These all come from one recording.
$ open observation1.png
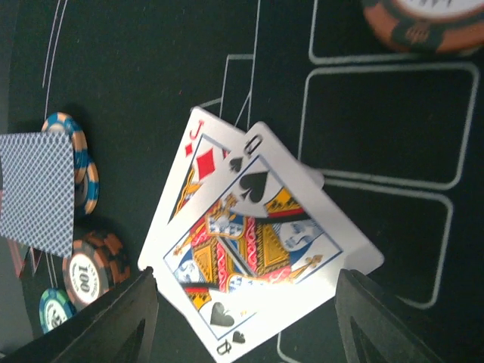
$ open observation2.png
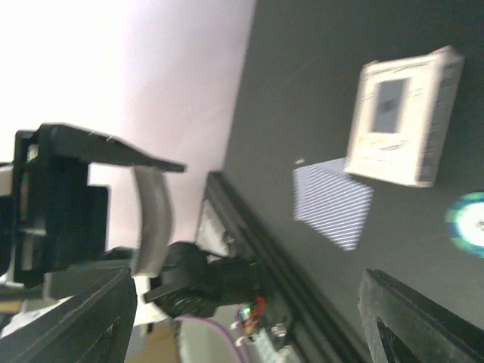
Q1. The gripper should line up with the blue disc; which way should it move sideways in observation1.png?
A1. Left.

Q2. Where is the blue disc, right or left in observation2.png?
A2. Right.

